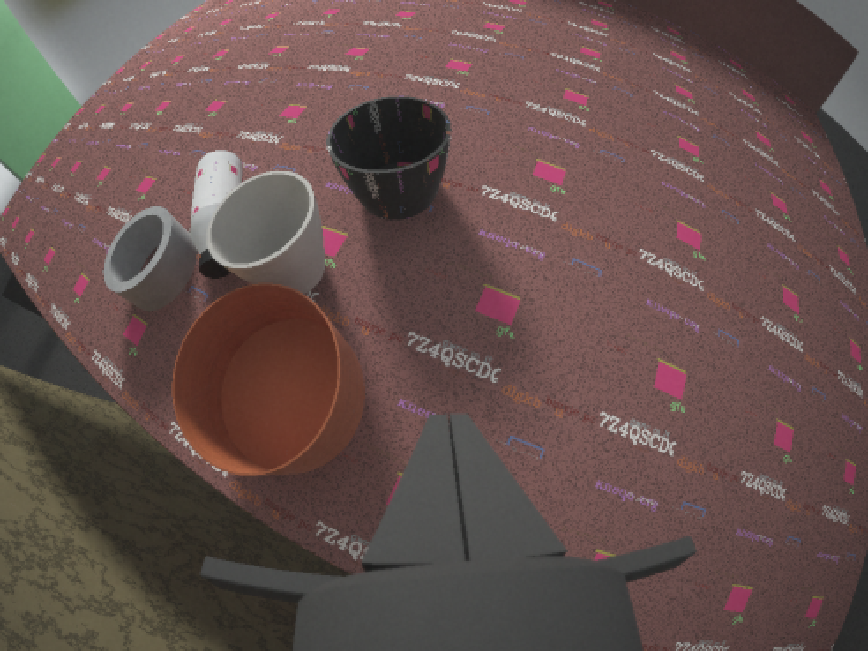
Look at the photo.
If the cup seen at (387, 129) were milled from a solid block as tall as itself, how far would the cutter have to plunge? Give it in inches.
2.8
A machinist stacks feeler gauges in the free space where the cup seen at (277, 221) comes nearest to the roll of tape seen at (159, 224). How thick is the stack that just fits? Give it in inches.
3.2
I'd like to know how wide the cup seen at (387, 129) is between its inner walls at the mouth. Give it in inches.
3.7
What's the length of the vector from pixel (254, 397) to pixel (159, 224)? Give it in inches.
8.8
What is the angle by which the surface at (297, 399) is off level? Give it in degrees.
0
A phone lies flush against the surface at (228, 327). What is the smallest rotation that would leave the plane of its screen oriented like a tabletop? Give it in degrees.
90
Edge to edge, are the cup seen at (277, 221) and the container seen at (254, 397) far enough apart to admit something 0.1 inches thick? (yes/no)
Yes.
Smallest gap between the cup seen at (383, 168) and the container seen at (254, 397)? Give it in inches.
3.8
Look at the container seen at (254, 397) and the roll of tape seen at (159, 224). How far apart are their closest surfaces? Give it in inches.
4.1
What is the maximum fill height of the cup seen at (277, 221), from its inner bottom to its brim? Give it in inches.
3.0
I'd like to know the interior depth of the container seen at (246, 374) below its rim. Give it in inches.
2.5
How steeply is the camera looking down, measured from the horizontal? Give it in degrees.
69
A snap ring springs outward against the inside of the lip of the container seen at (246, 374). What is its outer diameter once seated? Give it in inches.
4.8
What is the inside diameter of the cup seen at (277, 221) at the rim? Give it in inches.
3.1
